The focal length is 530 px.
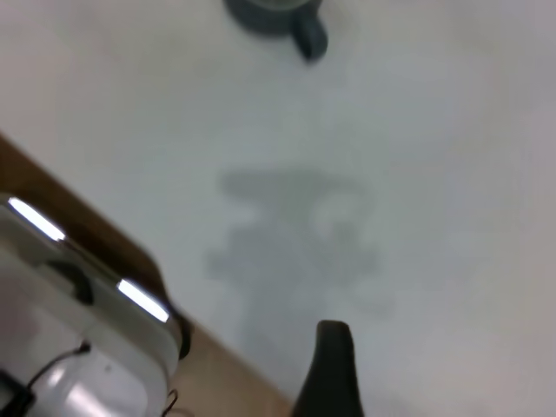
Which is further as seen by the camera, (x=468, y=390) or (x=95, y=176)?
(x=468, y=390)

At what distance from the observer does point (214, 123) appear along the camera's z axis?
1.693ft

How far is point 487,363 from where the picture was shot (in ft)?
1.801

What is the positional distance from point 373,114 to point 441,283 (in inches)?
7.31

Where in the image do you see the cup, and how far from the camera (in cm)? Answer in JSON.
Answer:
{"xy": [269, 13], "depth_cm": 45.1}

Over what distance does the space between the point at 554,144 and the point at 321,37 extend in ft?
0.878

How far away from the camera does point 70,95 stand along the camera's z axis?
50.3cm

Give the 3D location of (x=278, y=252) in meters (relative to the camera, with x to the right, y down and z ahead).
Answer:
(0.005, 0.039, 0.525)

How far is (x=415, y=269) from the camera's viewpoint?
539 mm

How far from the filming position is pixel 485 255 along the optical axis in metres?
0.545

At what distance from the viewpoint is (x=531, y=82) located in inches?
21.45

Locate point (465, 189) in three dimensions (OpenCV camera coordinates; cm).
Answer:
(19.5, -2.4, 54.1)

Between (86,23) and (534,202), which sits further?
(534,202)

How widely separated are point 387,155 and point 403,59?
9.7cm

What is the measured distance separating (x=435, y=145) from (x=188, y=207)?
0.256 meters

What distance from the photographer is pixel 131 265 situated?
51.3 centimetres

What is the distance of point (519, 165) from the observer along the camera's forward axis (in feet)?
1.791
